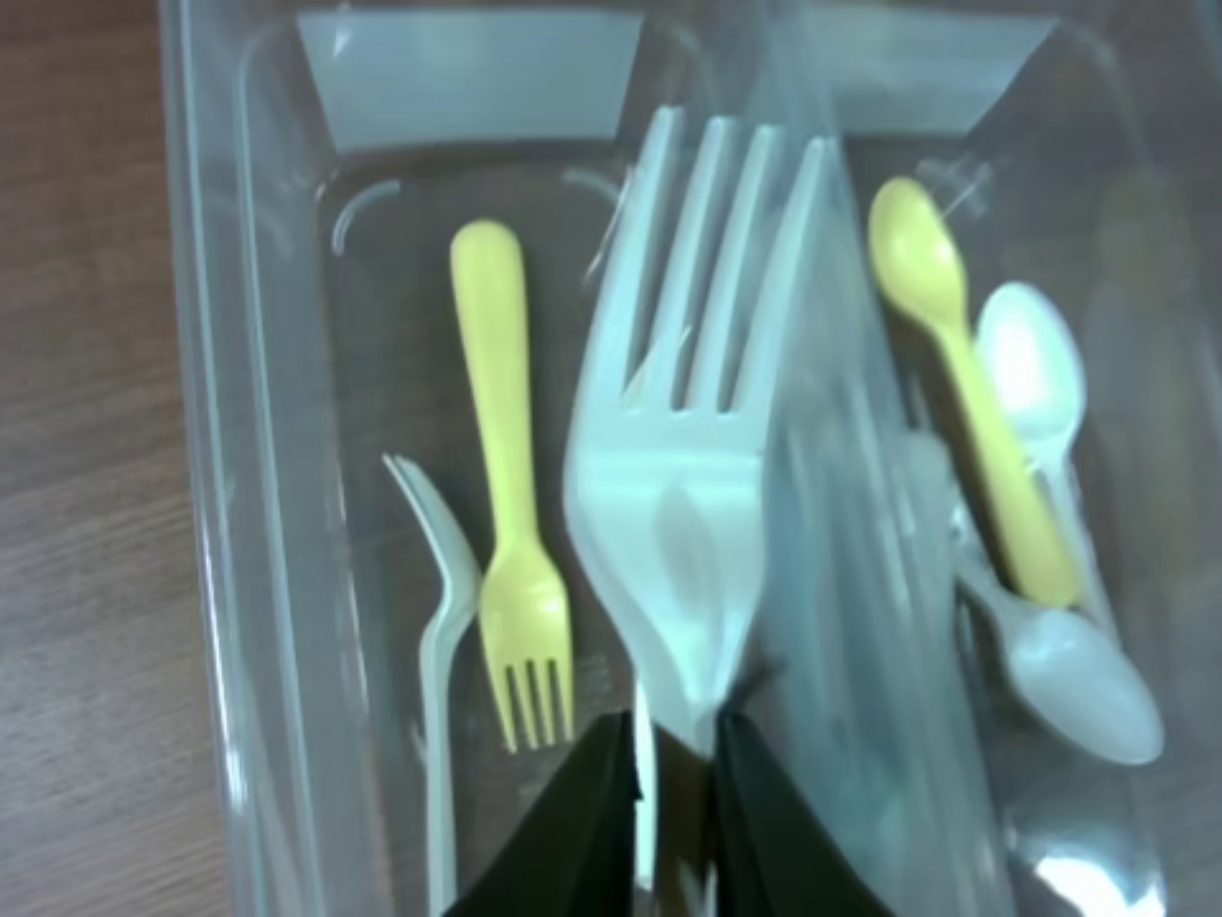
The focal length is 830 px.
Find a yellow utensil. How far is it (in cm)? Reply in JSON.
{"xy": [523, 594], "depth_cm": 24.6}
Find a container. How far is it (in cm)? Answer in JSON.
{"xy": [378, 123], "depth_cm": 25.2}
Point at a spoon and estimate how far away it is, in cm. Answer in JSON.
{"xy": [1027, 345], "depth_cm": 28.8}
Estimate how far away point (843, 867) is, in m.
0.062
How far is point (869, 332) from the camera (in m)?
0.285
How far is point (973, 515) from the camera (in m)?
0.284
